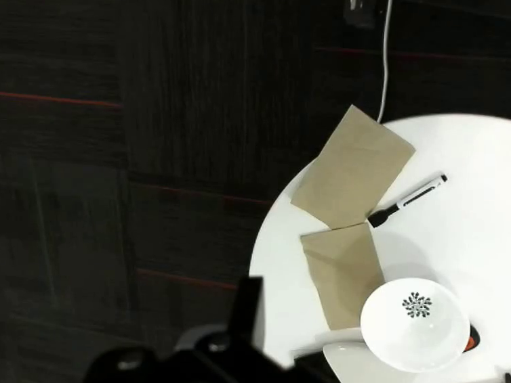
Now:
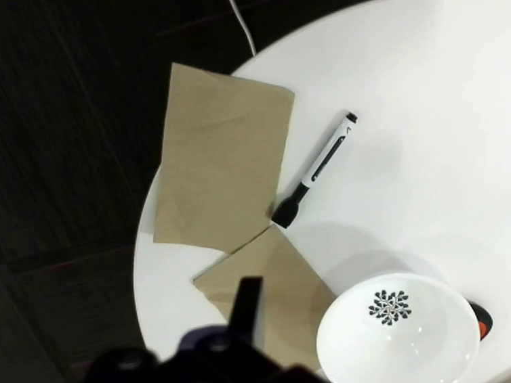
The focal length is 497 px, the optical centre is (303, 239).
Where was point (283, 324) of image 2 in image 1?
[345, 288]
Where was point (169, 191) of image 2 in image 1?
[314, 177]
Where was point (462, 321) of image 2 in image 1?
[461, 328]
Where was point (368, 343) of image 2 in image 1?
[394, 324]
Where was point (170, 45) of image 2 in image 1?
[322, 60]
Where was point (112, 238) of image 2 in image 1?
[214, 184]
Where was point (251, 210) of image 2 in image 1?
[357, 208]
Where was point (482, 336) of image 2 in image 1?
[466, 350]
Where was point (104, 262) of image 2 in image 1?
[200, 200]
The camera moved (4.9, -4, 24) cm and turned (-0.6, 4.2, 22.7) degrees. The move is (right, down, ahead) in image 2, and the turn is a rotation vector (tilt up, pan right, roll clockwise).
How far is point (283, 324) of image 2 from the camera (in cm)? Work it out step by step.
Match in image 1: (345, 288)
Lens distortion: small
Corrected for the turn = (345, 288) rotated by (0.6, -4.2, -22.7) degrees = (324, 270)
Disparity in y = 270 - 324 = -54 px
Pixels from centre = 270 - 239 = 31 px
Depth = (focal length * move down - pixels from centre * move ahead) / disparity = (497 * (-4) - 31 * 24) / (-54) = (-1988 - 744) / (-54) = -2732 / (-54) = 50.6 cm
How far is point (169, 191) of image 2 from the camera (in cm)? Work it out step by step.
Match in image 1: (314, 177)
Lens distortion: small
Corrected for the turn = (314, 177) rotated by (0.6, -4.2, -22.7) degrees = (253, 179)
Disparity in x = 253 - 169 = 84 px
Pixels from centre = 253 - 303 = -50 px
Depth = (focal length * move right - pixels from centre * move ahead) / disparity = (497 * 4.9 - (-50) * 24) / 84 = (2435.3 - (-1200)) / 84 = 3635.3 / 84 = 43.3 cm
